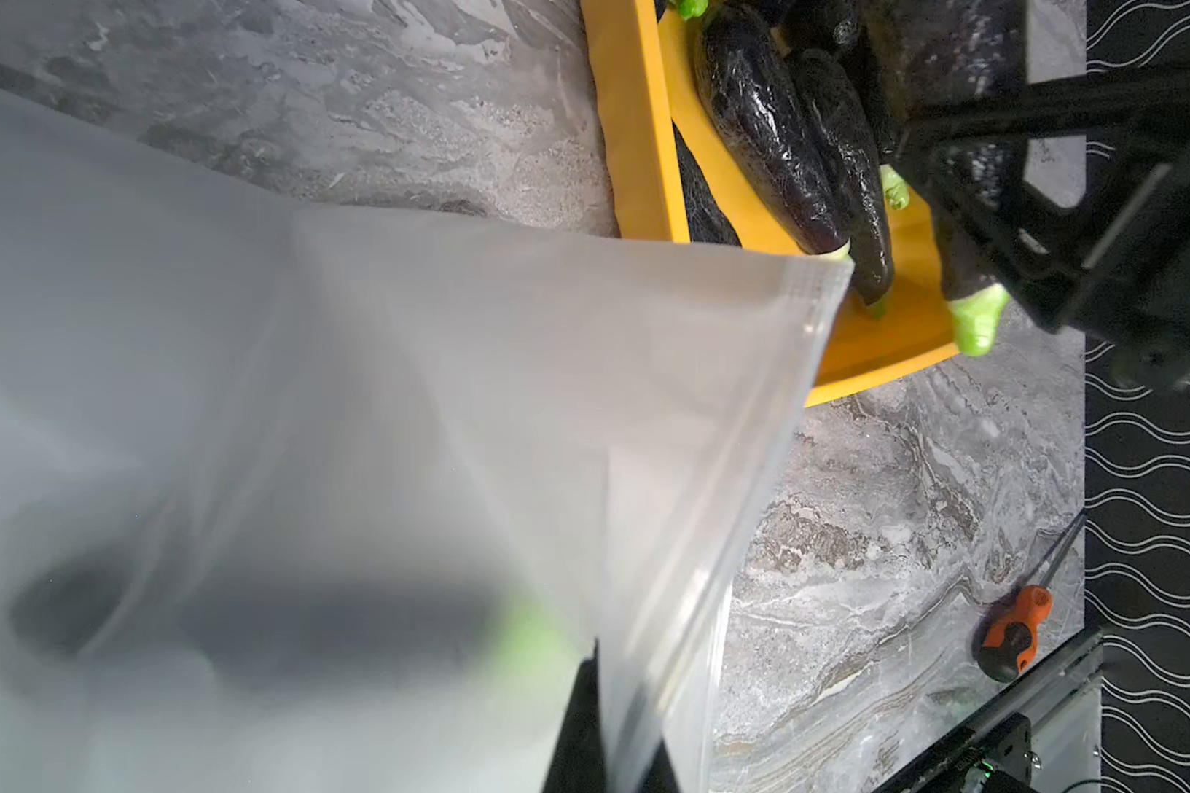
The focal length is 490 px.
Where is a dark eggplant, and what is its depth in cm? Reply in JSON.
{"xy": [739, 68], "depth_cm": 23.9}
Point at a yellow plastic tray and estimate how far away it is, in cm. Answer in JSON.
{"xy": [642, 68], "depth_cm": 19.4}
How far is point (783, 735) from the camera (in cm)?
32.7
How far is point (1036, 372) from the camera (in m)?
0.484
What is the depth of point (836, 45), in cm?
26.6
